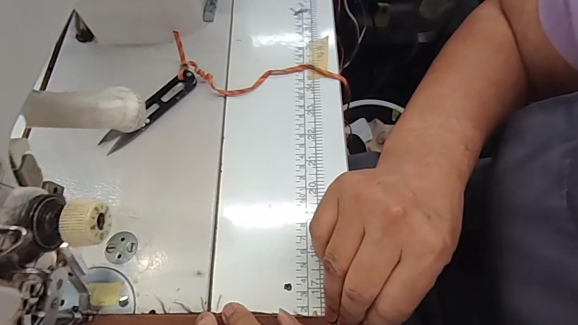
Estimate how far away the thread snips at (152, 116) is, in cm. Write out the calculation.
Edges: (106, 155), (196, 80)
Real size ~ 10.6 cm
Apparent size = sqrt((196 - 106)**2 + (155 - 80)**2) = 117 px
Focal length ~ 340 px
Distance from the camera = focal length * real size / apparent size = 340 * 10.6 / 117 = 30.8 cm
